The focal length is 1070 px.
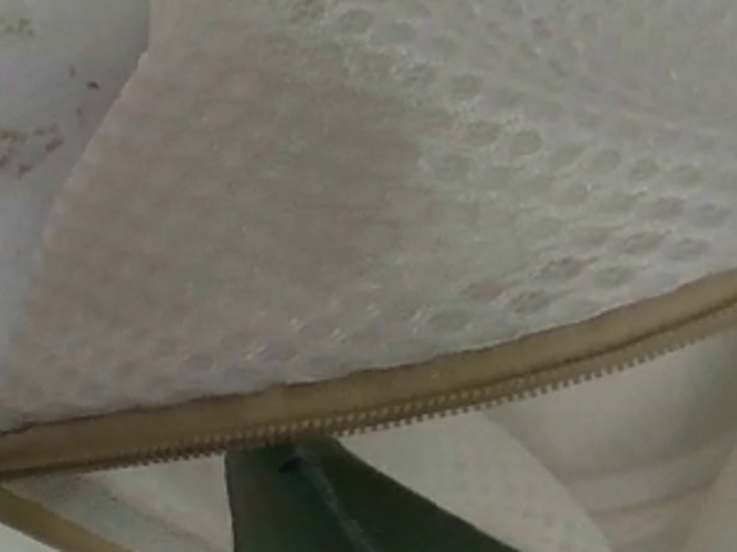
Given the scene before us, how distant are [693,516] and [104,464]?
135mm

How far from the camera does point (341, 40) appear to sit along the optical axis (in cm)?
11.5

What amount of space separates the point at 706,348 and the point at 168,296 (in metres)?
0.121

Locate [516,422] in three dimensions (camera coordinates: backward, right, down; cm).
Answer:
(-20.7, 2.5, 2.7)

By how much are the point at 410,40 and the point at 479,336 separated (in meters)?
0.032

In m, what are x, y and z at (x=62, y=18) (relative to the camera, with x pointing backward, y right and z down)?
(-0.176, -0.052, -0.044)

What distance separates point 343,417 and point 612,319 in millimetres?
29

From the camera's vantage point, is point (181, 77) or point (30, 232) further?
point (30, 232)

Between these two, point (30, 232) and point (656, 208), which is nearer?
point (656, 208)

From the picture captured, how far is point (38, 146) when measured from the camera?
0.184 m

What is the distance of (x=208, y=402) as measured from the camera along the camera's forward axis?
118mm

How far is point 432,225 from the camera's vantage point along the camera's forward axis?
0.116 meters

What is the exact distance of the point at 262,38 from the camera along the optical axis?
0.375 ft

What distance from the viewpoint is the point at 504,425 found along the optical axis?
20.6 cm

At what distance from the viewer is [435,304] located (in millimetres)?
116

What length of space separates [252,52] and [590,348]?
0.153ft

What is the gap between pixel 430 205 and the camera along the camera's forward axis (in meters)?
0.116

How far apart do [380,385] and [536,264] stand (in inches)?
0.79

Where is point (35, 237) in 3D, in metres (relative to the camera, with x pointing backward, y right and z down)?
(-0.189, -0.061, -0.007)

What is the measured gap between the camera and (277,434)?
0.117m
